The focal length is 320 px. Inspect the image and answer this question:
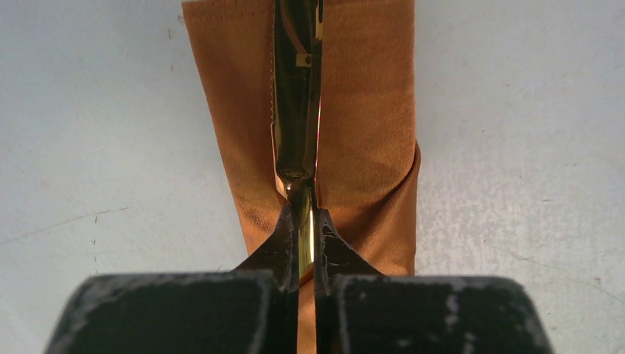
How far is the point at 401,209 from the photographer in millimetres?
153

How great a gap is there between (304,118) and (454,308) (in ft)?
0.329

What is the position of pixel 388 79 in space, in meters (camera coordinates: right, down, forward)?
(0.031, -0.042, 0.132)

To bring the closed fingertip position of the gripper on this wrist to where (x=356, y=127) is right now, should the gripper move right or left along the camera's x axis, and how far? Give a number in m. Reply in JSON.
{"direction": "right", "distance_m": 0.020}

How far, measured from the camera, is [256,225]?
0.169 meters

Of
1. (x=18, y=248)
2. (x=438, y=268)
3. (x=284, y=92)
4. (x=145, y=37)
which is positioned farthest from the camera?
(x=18, y=248)

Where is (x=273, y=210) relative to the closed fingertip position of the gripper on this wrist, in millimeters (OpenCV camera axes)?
(-19, -1, 13)

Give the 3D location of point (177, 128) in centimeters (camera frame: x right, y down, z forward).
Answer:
(-7.0, -2.5, 16.2)

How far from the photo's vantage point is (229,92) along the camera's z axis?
0.145 metres

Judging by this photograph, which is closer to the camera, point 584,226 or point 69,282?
point 584,226

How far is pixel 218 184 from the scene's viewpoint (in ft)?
0.561

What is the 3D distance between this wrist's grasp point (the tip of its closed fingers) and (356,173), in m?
0.029

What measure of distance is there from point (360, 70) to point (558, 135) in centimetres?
8.8

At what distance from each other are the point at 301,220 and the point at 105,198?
0.444 ft

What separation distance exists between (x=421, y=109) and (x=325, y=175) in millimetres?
53

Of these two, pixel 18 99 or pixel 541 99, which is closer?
pixel 541 99

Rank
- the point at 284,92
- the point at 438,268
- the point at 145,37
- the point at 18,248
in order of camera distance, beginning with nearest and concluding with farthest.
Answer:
the point at 284,92 < the point at 145,37 < the point at 438,268 < the point at 18,248

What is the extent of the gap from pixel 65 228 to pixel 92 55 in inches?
4.71

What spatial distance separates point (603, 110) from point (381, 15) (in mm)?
97

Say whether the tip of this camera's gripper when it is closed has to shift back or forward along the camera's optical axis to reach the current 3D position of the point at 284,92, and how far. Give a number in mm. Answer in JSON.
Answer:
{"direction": "back", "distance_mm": 28}

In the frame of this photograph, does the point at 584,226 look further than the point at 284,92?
Yes

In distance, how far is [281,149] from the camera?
0.126m

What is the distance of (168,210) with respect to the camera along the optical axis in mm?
185

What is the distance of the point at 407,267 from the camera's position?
0.165 m

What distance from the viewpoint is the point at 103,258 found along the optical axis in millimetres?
211

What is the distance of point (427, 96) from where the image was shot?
0.443ft

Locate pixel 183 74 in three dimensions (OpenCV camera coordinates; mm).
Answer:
(-62, -49, 149)
